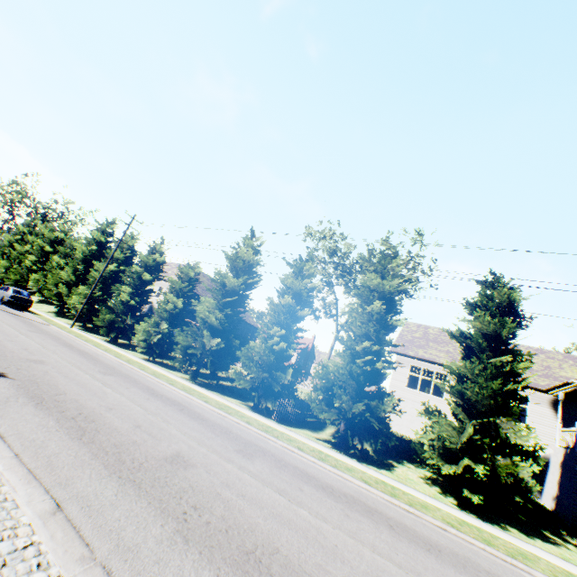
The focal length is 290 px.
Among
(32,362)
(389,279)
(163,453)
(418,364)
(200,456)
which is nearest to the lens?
(163,453)

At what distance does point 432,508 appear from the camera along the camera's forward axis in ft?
32.6

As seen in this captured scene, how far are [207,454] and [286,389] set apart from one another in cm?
993

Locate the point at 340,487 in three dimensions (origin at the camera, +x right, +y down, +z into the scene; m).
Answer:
(1.61, 6.16, 8.94)

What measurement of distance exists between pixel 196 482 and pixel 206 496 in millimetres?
501

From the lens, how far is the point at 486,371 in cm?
1264

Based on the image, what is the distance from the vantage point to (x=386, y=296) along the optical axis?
1638 centimetres

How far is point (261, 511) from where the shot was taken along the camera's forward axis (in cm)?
562

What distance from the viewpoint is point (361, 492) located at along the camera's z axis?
9164mm

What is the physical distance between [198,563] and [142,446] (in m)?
3.64

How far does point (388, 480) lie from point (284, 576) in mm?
9275

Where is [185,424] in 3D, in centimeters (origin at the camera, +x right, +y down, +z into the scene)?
(-342, 449, 955)

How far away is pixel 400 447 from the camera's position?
1648cm

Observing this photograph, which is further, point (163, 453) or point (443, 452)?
point (443, 452)

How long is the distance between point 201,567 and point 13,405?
5.62 m

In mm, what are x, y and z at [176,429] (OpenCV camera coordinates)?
(-3377, 4245, 8680)

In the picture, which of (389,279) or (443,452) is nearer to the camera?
(443,452)

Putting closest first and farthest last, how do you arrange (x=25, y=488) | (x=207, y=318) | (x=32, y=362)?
(x=25, y=488)
(x=32, y=362)
(x=207, y=318)

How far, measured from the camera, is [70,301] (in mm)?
27562

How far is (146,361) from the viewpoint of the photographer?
20.9 metres

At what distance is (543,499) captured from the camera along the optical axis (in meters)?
17.4

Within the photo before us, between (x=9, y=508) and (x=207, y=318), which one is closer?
(x=9, y=508)

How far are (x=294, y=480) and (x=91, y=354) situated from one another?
14033 millimetres
